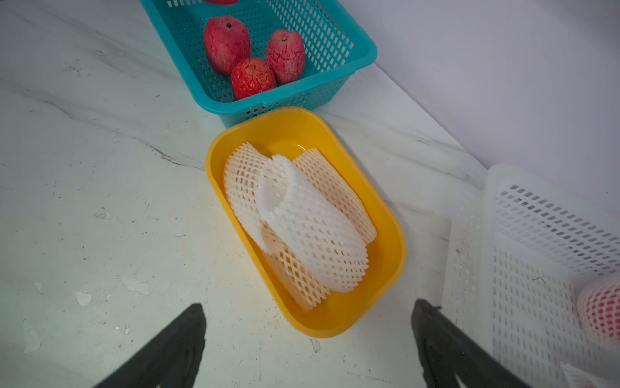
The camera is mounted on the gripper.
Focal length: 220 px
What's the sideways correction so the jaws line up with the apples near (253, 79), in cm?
7.7 centimetres left
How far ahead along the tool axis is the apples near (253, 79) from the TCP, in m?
Roughly 0.275 metres
